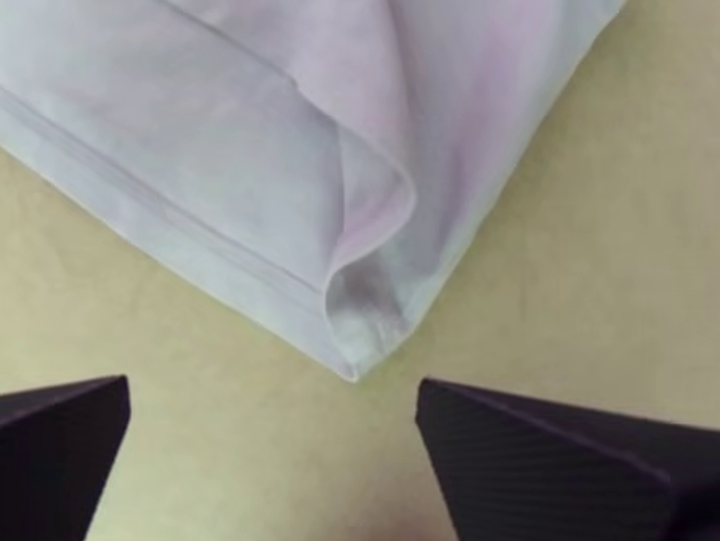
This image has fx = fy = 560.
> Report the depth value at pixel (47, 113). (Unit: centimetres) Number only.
17.1
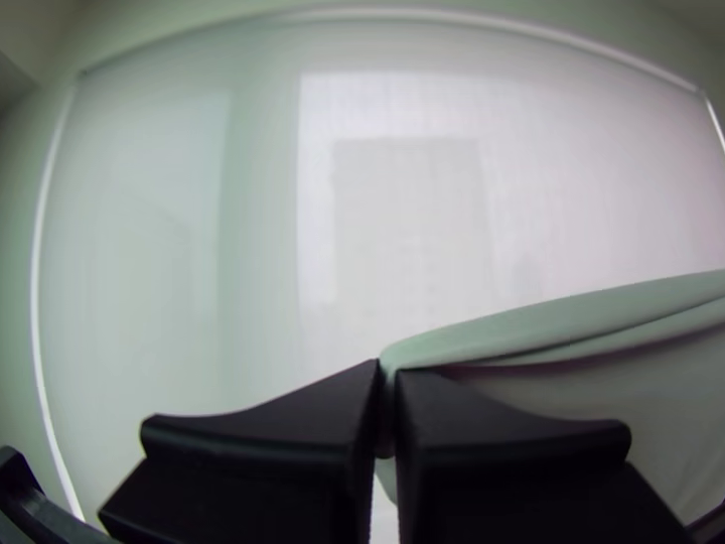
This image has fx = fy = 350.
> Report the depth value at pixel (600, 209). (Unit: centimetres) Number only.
52.1
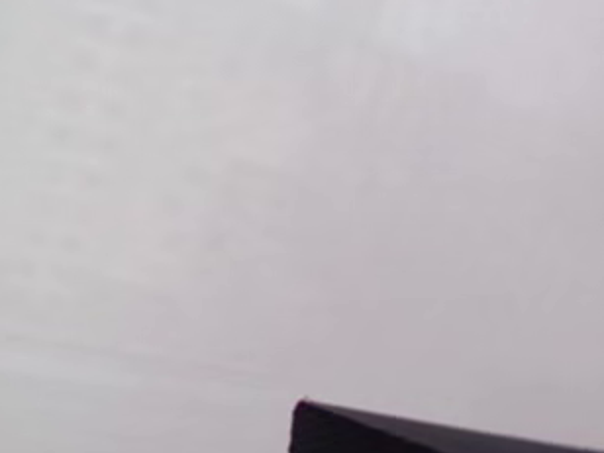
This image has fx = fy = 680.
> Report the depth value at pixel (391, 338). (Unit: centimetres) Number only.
58.6
